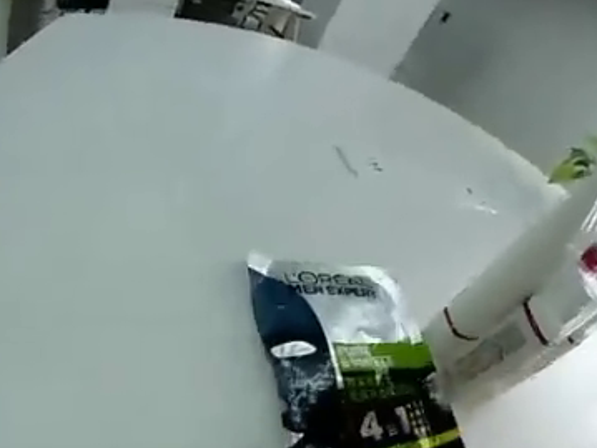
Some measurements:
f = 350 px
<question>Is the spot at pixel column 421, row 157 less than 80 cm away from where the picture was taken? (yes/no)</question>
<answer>Yes.</answer>
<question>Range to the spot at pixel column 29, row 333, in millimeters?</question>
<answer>About 128 mm.</answer>
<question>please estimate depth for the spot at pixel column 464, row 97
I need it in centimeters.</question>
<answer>About 259.8 cm.</answer>
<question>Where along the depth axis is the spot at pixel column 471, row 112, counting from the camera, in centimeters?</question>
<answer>About 255.2 cm.</answer>
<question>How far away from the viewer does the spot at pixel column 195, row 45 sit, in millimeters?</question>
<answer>About 530 mm.</answer>
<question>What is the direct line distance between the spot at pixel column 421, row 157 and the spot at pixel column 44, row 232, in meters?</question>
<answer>About 0.490 m.</answer>
